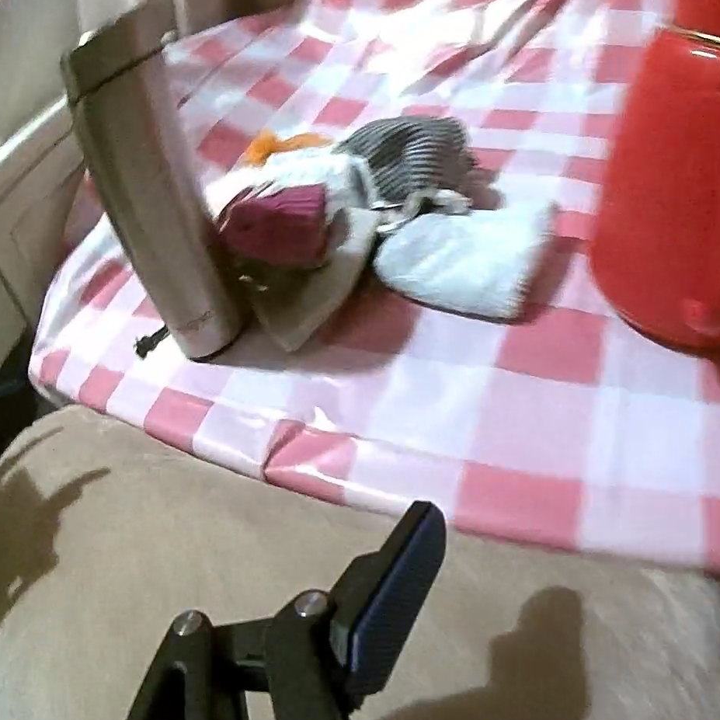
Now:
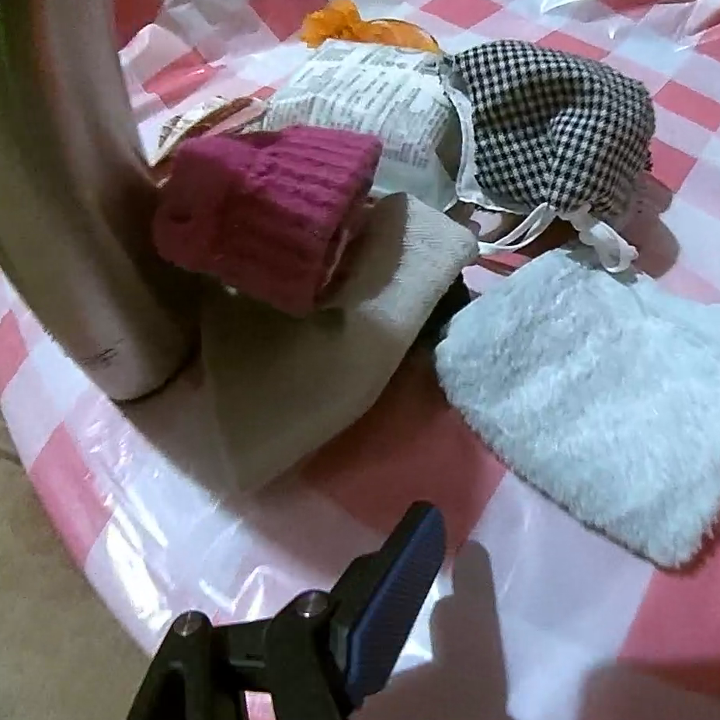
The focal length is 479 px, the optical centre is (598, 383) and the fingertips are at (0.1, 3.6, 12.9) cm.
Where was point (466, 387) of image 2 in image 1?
[391, 271]
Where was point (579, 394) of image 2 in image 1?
[448, 260]
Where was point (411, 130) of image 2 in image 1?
[337, 184]
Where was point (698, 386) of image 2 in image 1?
[506, 239]
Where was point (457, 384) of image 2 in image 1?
[387, 271]
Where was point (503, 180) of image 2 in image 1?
[390, 189]
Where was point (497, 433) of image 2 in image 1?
[411, 285]
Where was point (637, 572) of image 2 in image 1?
[497, 329]
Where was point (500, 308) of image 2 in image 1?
[402, 237]
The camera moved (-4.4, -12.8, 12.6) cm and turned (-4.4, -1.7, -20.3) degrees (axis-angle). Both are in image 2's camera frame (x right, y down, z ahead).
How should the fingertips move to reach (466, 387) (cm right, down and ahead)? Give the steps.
In image 1: (391, 271)
Lens distortion: too large to triangulate
Depth by eye ≈ 14.0 cm
Right of the camera = (x − centre x) × depth / focal length = (466 − 598) × 14.0 / 479 = -3.9 cm
Down from the camera = (y − centre y) × depth / focal length = (387 − 383) × 14.0 / 479 = 0.1 cm
From the fingertips = (right, down, depth) − fingertips = (-3.9, 0.1, 14.0) − (0.1, 3.6, 12.9) = (-4.0, -3.5, 1.1) cm
Between the fingers? no
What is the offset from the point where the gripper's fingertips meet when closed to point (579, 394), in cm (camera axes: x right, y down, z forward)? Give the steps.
In image 1: (448, 260)
Lens distortion: too large to triangulate
Depth by eye ≈ 15.0 cm
Right of the camera = (x − centre x) × depth / focal length = (579 − 598) × 15.0 / 479 = -0.6 cm
Down from the camera = (y − centre y) × depth / focal length = (394 − 383) × 15.0 / 479 = 0.3 cm
From the fingertips = (right, down, depth) − fingertips = (-0.6, 0.3, 15.0) − (0.1, 3.6, 12.9) = (-0.7, -3.3, 2.1) cm
Between the fingers? no
